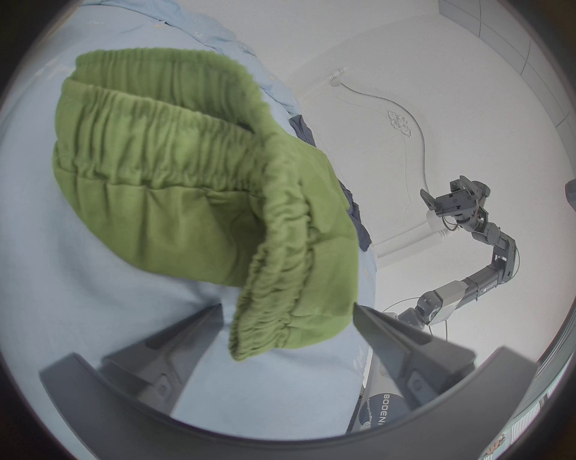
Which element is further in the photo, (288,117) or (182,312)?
(288,117)

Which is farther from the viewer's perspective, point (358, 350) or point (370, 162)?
point (370, 162)

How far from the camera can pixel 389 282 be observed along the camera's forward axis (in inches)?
28.10

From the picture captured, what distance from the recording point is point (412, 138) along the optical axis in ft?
2.253

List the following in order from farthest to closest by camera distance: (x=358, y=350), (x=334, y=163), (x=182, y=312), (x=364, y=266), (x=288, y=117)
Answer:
(x=334, y=163)
(x=288, y=117)
(x=364, y=266)
(x=358, y=350)
(x=182, y=312)

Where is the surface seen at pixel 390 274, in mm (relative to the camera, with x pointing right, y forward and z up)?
(559, 737, -242)

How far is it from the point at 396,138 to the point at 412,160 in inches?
6.63

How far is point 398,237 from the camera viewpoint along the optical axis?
77.6 cm

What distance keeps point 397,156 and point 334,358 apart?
3.382 ft

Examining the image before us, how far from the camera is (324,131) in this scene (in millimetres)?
983

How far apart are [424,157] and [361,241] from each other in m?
0.703

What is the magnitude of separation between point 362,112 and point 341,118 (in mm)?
149

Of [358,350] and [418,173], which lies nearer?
[358,350]

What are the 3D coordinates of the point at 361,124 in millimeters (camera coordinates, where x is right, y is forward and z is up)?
(481, 843, 699)

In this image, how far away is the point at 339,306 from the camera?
90mm

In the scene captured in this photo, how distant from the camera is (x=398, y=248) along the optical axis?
2.546 ft

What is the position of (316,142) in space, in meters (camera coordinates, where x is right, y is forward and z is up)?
(0.208, 1.019, 0.635)

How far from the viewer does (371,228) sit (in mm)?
855

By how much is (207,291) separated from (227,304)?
0.049 feet

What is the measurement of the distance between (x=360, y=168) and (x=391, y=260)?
23.01 inches

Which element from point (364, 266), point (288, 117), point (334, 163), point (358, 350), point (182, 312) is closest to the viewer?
point (182, 312)

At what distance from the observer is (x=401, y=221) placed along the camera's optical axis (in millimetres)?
764

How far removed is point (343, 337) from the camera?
0.170 m
